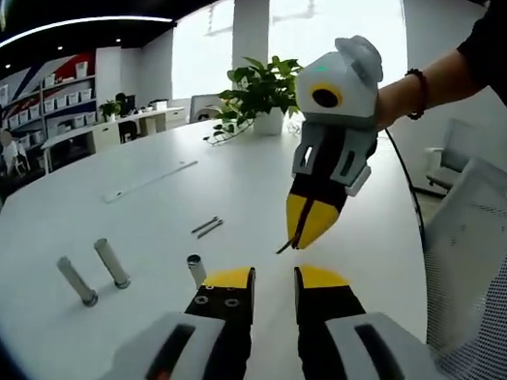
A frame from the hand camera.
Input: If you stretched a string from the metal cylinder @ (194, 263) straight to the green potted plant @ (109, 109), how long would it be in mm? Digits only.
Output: 3387
